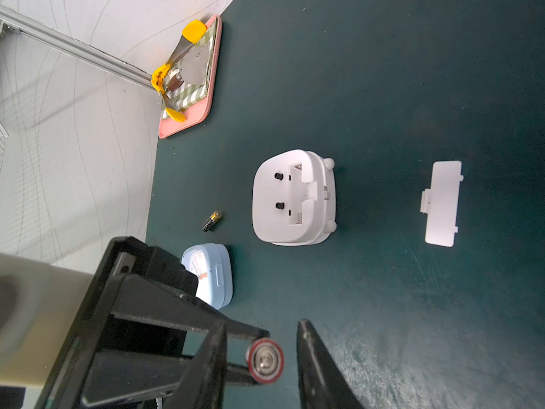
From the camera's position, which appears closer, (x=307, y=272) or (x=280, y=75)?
(x=307, y=272)

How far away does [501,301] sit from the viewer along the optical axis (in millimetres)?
158

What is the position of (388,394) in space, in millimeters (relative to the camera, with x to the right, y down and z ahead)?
(88, 136, 189)

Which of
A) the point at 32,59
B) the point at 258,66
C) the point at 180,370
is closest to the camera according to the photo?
the point at 180,370

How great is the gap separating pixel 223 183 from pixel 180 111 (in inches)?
11.21

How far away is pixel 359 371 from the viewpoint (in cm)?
20.5

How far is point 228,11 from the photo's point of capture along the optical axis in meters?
0.49

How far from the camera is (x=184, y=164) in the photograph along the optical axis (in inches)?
20.80

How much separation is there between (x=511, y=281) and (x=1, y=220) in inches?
32.57

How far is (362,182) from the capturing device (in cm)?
22.7

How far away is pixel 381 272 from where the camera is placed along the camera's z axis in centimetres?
20.5

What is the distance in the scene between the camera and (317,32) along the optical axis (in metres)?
0.30

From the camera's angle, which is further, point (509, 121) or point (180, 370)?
point (509, 121)

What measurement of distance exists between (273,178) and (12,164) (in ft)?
2.16

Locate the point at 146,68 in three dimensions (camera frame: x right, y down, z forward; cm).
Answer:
(-38.5, -39.0, 68.5)

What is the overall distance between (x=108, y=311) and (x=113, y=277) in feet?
0.06

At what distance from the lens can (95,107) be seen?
2.018ft

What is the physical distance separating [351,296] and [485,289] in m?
0.09

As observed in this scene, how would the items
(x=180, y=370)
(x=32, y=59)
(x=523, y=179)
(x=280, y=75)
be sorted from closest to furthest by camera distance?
(x=180, y=370)
(x=523, y=179)
(x=280, y=75)
(x=32, y=59)

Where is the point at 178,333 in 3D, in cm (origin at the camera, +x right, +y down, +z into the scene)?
(-5.8, 7.4, 14.0)

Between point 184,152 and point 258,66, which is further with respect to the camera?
point 184,152

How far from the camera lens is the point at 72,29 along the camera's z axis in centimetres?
55.1

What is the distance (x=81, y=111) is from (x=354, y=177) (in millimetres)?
726
